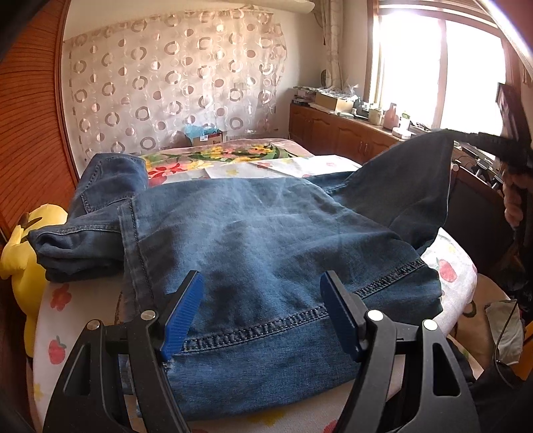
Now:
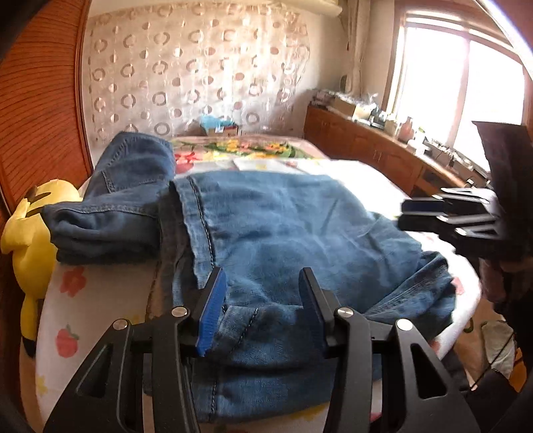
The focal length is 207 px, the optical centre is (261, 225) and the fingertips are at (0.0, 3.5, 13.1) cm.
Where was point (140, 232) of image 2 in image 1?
[108, 247]
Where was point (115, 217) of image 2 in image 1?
[86, 236]
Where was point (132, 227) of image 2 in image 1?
[101, 244]
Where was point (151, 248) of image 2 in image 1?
[118, 261]
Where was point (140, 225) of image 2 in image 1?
[109, 242]
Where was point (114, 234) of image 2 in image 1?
[86, 252]
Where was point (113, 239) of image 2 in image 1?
[86, 256]
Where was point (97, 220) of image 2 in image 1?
[73, 240]
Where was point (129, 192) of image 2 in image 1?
[100, 211]
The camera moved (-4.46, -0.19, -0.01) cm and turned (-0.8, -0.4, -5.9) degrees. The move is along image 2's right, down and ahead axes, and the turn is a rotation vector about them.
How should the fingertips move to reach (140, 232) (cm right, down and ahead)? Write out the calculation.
Same point in image 1: (108, 247)
Lens distortion: too large to triangulate
Depth ≈ 17.4 cm
Right of the camera ≈ -11.7 cm
Down from the camera ≈ 0.7 cm
Offset = (right, down, depth) - fingertips = (-11.7, 0.7, 17.4) - (0.0, 3.5, 13.1) = (-11.7, -2.8, 4.3) cm
Would closing now pinch that exact spot? no
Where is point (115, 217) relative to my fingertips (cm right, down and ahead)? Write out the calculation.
Same point in image 1: (86, 236)
Lens distortion: too large to triangulate
Depth ≈ 16.7 cm
Right of the camera ≈ -14.4 cm
Down from the camera ≈ -0.8 cm
Offset = (right, down, depth) - fingertips = (-14.4, -0.8, 16.7) - (0.0, 3.5, 13.1) = (-14.4, -4.3, 3.6) cm
Would closing now pinch that exact spot? no
